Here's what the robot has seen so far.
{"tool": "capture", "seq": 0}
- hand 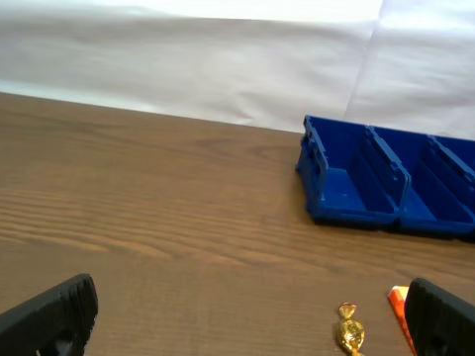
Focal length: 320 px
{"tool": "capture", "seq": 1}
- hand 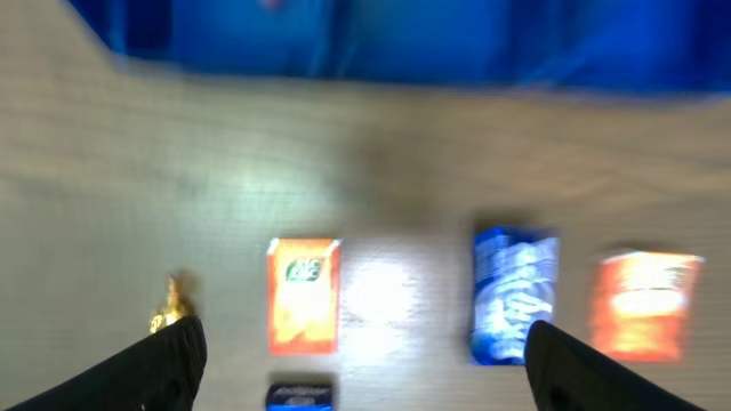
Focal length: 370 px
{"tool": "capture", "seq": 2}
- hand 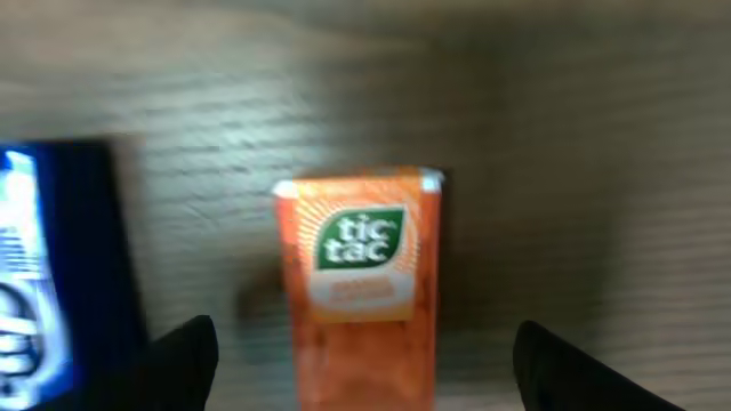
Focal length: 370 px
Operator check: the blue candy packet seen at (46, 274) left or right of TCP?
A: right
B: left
B: left
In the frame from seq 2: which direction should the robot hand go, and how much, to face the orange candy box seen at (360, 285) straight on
Right: 0.0 cm and up: 1.9 cm
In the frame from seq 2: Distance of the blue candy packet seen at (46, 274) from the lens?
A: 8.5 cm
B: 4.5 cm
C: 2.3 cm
A: 8.5 cm
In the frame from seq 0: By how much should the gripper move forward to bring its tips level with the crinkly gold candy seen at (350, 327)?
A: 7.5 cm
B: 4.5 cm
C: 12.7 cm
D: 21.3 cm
C: 12.7 cm
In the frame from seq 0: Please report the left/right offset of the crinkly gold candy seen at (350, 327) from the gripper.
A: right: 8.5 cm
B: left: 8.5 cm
A: right: 8.5 cm
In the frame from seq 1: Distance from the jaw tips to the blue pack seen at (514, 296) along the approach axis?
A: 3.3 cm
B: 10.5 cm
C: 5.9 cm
B: 10.5 cm
